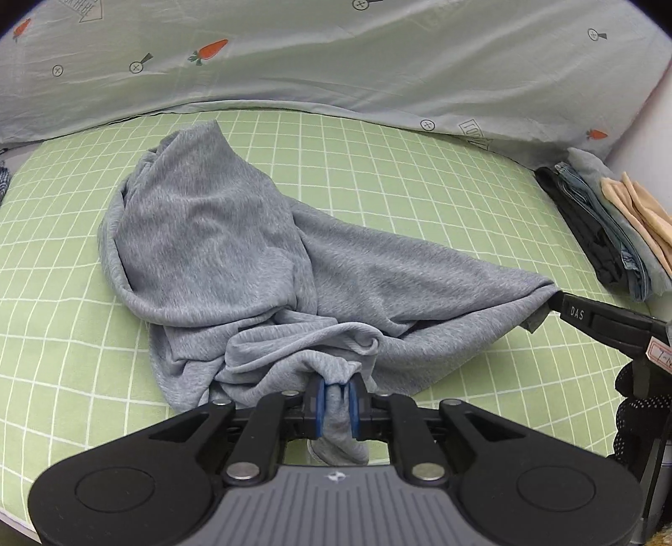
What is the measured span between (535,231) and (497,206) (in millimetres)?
89

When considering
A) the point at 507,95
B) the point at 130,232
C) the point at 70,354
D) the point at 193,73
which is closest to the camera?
the point at 130,232

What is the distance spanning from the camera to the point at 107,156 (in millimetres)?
367

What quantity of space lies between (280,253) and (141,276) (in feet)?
0.35

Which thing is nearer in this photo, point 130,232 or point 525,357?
point 130,232

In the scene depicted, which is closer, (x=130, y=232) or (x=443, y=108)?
(x=130, y=232)

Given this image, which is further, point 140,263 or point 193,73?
point 193,73

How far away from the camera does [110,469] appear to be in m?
0.05

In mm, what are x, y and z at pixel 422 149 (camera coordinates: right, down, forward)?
(164, -299, 527)

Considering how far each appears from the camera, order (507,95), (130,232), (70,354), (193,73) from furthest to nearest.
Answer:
(507,95), (193,73), (70,354), (130,232)

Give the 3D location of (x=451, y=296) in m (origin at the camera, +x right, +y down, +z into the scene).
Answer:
(0.085, -0.008, 0.220)

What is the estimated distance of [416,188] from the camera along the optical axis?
452mm

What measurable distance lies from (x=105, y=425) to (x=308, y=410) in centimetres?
22.9

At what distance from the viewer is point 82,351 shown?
23.0 centimetres

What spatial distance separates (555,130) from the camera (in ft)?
1.56

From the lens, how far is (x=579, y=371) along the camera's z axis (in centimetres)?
35.0

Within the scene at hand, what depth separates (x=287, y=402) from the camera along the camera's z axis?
10.0 centimetres

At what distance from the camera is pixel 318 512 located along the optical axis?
0.05m

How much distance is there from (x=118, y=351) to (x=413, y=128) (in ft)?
1.99

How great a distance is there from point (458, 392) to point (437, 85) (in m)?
0.54

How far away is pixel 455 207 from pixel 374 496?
1.572ft

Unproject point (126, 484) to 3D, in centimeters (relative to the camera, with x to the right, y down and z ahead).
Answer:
(-4.4, 3.7, 4.8)

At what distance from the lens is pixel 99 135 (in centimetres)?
39.1
